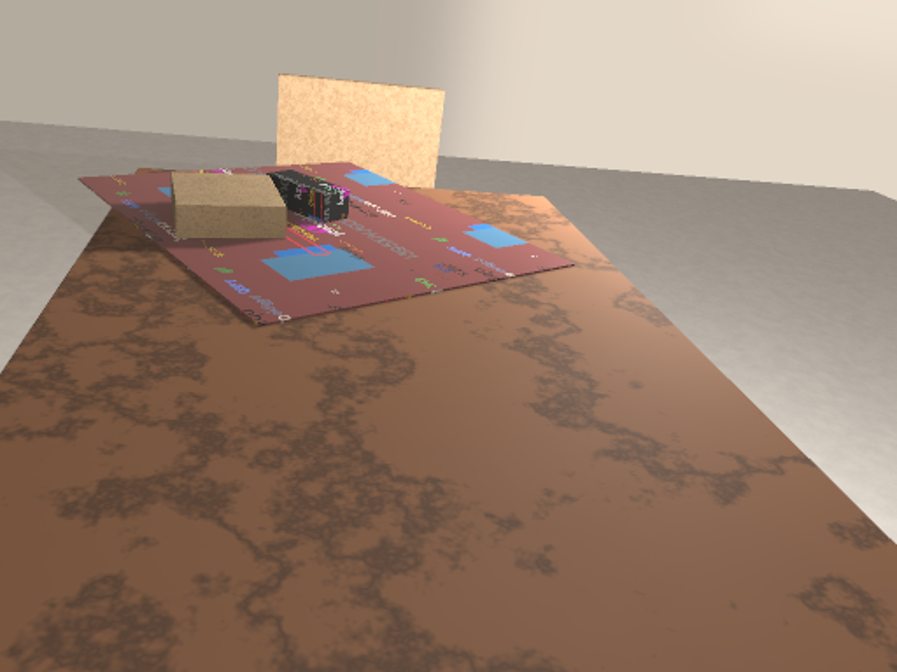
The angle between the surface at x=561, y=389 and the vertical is 90 degrees.
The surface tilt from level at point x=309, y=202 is 90 degrees.
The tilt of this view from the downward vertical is 65 degrees.
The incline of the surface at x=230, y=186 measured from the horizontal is 0 degrees.
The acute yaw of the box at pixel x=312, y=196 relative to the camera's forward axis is 55 degrees.
